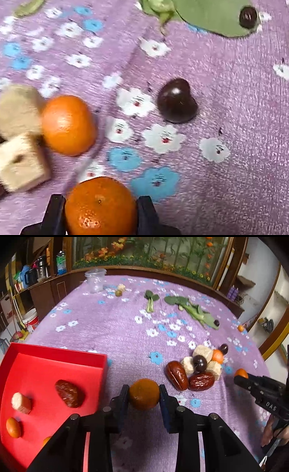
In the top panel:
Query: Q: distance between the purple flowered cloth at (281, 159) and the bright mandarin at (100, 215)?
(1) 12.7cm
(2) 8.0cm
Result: 1
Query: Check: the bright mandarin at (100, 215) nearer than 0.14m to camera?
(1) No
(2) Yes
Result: 2
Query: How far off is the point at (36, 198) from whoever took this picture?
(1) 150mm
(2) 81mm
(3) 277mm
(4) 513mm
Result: 1
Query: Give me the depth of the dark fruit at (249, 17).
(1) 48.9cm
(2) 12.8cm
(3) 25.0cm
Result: 3
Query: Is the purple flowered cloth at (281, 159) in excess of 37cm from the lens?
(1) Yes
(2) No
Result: 2
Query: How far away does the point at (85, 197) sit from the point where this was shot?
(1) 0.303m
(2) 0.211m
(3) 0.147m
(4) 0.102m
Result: 4
